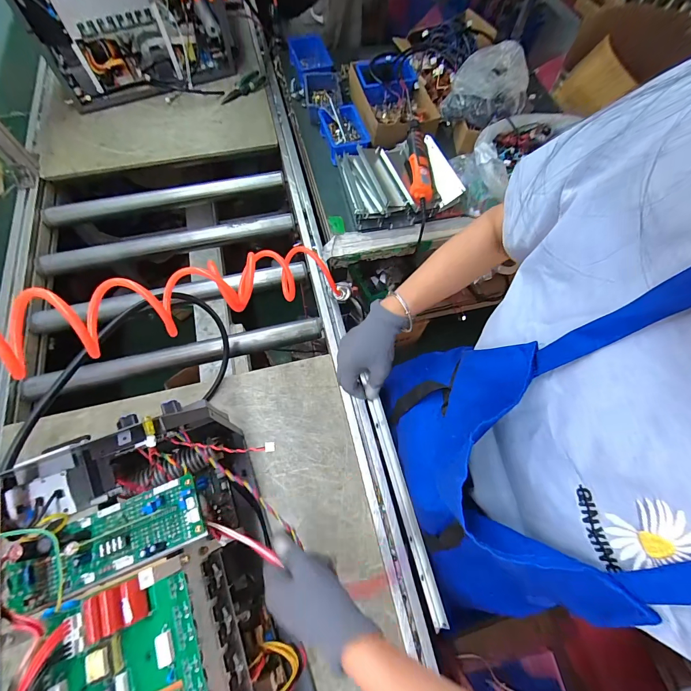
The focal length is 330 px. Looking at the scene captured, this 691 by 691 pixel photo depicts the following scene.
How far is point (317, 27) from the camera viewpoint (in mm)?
1082

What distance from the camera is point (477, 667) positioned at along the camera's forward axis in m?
0.728

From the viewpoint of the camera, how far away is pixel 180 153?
0.882 m

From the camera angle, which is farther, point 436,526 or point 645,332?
point 436,526

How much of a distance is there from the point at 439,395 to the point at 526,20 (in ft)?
8.807

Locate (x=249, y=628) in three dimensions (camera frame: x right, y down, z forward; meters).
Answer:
(-0.135, 0.397, 0.470)

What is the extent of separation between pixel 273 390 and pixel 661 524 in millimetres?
550

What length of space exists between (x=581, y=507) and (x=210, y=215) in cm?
108.9

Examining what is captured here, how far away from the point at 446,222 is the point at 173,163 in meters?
0.740

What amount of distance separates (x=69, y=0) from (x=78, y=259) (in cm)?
62.8

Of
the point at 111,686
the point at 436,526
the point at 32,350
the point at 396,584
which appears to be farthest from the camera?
the point at 32,350

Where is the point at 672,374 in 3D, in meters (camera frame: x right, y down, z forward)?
(0.168, 0.015, 0.172)

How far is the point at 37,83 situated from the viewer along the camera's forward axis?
2.906ft

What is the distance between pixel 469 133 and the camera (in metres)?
0.839

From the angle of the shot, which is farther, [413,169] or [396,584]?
[413,169]

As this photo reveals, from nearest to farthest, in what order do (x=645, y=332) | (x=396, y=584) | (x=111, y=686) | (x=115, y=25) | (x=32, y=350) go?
(x=645, y=332), (x=111, y=686), (x=396, y=584), (x=32, y=350), (x=115, y=25)

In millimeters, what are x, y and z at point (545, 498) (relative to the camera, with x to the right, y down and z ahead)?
(146, 112, 245)

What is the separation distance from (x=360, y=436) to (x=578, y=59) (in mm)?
1391

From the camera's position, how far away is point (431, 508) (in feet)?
1.377

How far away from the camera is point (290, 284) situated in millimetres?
506

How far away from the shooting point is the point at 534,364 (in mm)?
247

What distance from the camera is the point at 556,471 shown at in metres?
0.238

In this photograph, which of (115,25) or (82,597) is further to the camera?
(115,25)
